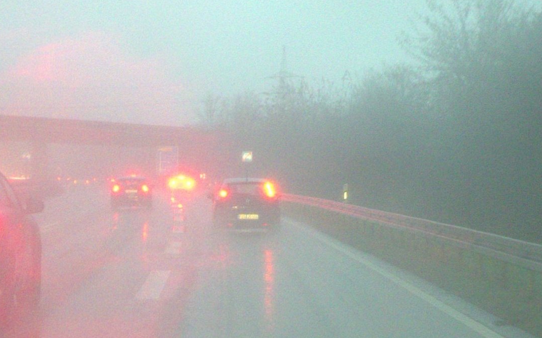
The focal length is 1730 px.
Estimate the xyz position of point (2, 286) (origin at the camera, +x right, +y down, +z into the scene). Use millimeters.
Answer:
(-2402, 1044, 15461)

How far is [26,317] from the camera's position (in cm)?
1538

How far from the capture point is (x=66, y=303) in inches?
612

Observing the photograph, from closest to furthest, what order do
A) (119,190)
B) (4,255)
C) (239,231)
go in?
(4,255) → (239,231) → (119,190)

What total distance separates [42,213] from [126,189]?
5614 centimetres

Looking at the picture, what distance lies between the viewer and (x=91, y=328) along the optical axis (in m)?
15.4

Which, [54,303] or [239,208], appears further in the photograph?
[239,208]

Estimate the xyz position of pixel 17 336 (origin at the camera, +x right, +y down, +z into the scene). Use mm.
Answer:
(-2256, 1484, 15409)

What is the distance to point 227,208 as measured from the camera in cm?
4164

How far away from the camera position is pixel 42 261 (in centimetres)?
1544

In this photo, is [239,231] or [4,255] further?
[239,231]

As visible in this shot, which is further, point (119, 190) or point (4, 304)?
point (119, 190)

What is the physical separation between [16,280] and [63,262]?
48 cm

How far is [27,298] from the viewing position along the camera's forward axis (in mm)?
15424

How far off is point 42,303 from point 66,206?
2.92 ft

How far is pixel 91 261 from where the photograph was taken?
15.7 meters

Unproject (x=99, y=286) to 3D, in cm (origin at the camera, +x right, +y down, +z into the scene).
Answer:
(-152, 104, 1534)

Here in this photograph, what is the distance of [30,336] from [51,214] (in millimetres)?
1103

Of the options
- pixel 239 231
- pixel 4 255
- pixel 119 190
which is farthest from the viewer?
pixel 119 190

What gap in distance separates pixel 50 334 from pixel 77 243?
0.85 meters

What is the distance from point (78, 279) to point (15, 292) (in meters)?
0.58

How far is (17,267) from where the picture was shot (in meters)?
15.4

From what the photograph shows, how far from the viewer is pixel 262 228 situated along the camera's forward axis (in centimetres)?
4180
